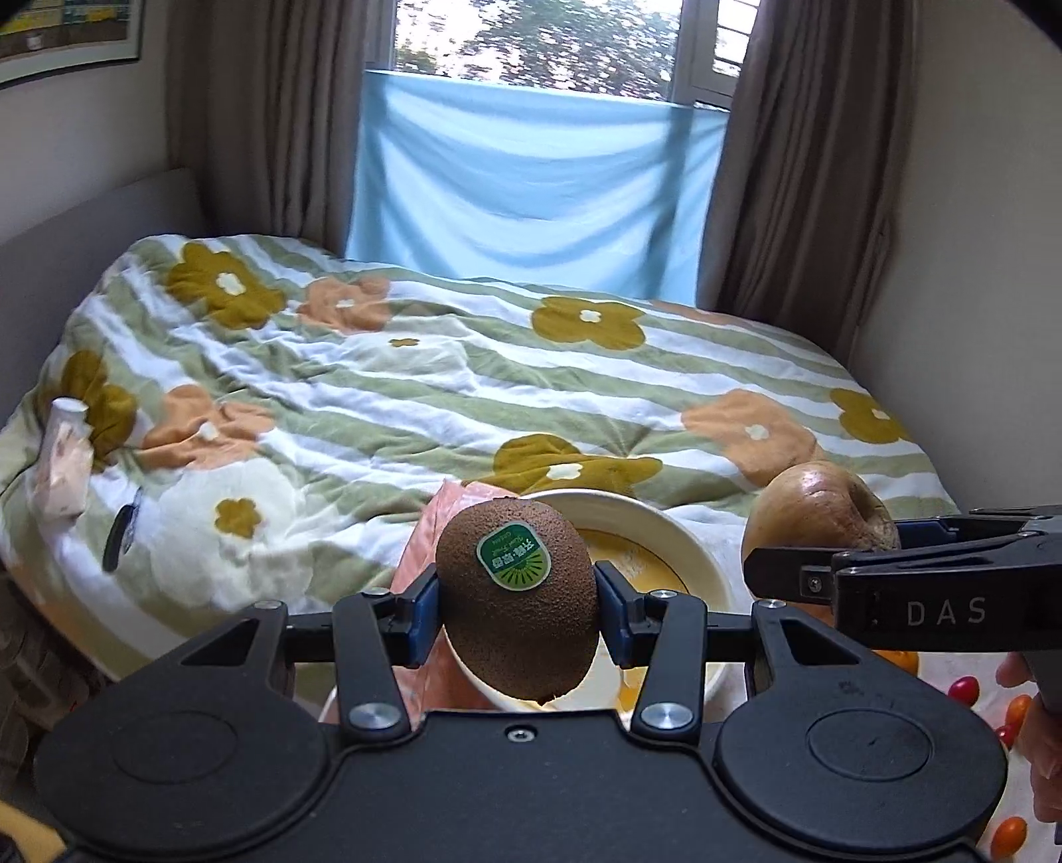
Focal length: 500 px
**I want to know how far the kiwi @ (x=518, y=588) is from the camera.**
Approximately 4.8 in

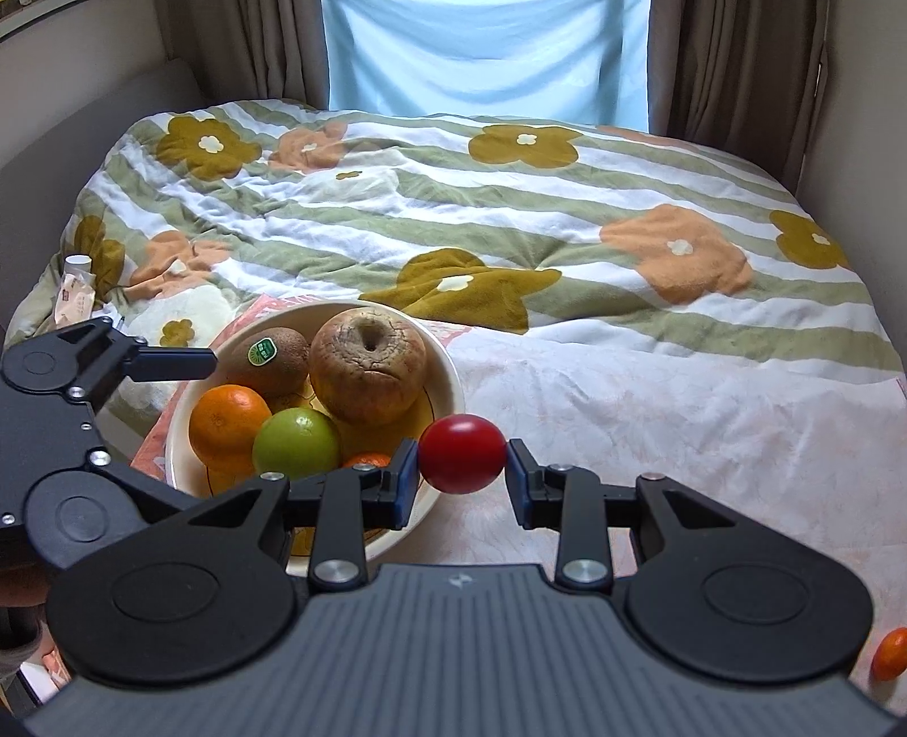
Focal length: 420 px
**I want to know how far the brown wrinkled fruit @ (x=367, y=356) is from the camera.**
Approximately 9.0 in

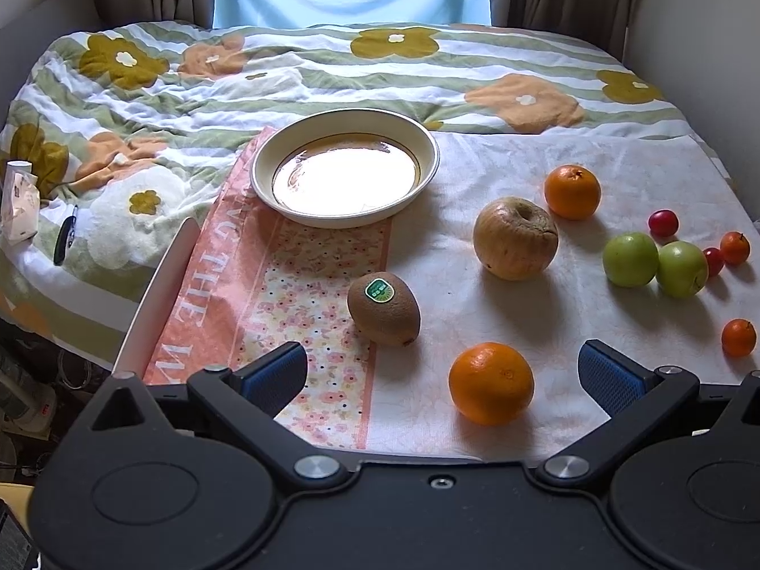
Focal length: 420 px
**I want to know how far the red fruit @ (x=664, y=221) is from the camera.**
Approximately 16.3 in

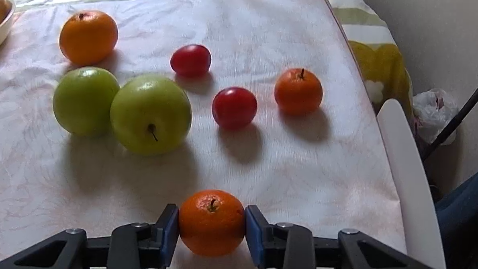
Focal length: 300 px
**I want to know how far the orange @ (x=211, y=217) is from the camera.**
Approximately 5.1 in

